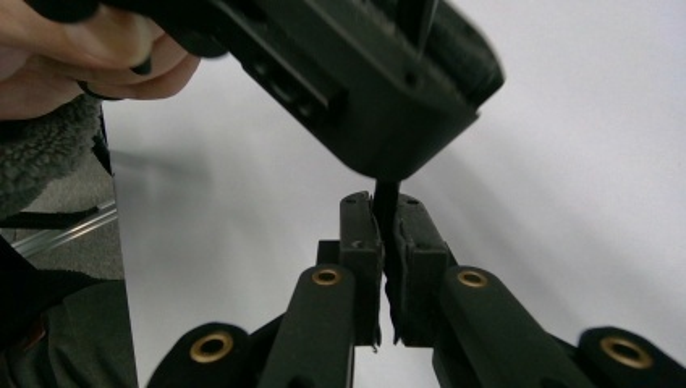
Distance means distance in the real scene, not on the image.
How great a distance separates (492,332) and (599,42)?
26.5cm

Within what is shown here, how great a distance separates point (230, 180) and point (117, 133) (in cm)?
13.4

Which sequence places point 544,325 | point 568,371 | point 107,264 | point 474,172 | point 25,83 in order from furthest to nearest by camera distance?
point 107,264 > point 474,172 > point 544,325 > point 25,83 > point 568,371

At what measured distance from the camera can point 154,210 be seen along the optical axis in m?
0.238

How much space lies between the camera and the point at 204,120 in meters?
0.280

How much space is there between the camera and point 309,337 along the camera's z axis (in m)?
0.067

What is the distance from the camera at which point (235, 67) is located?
1.028 ft

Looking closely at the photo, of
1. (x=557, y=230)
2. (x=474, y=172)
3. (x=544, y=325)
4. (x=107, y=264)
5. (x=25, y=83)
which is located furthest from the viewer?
(x=107, y=264)

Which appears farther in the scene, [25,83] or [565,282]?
[565,282]

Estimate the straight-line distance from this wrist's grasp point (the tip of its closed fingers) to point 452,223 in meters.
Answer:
0.092

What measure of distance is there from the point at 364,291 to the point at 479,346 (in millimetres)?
33

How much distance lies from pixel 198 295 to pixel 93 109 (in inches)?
4.27

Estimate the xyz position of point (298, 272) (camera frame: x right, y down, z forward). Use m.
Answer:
(-0.023, 0.042, 0.191)

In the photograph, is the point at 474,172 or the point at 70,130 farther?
the point at 474,172

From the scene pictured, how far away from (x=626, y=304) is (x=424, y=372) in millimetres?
93

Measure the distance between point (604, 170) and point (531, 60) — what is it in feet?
0.325

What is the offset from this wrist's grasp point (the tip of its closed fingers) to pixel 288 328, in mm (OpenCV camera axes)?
(-19, 18, -43)

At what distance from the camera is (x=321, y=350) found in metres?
0.064

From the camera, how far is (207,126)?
0.275m

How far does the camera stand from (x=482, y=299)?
0.250 feet

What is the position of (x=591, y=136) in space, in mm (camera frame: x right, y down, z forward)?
(144, -34, 201)

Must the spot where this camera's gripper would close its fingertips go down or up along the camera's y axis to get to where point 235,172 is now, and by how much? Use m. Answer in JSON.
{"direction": "up", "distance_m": 0.024}

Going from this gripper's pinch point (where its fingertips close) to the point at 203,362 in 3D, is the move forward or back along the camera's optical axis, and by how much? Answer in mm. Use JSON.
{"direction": "back", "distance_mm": 48}

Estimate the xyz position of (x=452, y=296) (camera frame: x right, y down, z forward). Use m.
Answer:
(0.025, 0.023, 0.079)

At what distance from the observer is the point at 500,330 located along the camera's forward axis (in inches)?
2.64

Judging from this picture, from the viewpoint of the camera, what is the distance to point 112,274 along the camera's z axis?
1.096m

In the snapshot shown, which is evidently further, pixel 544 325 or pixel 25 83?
pixel 544 325
